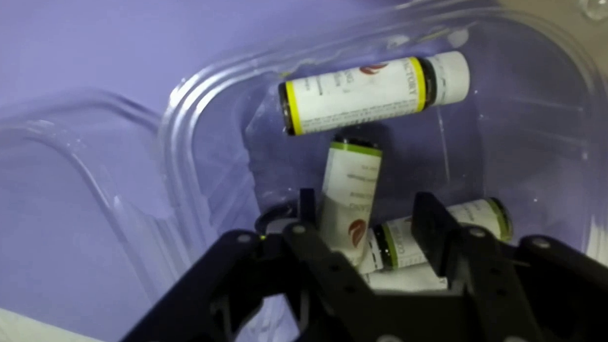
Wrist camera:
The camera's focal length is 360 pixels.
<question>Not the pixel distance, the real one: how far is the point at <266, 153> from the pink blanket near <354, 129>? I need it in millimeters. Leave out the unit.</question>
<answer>not visible</answer>
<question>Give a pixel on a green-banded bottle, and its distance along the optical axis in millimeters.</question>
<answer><352, 185>, 154 mm</answer>
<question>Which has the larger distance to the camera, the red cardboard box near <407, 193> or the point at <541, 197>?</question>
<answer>no red cardboard box in view</answer>
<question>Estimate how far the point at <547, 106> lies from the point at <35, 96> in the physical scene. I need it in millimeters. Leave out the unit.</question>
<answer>241</answer>
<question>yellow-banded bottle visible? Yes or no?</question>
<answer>yes</answer>
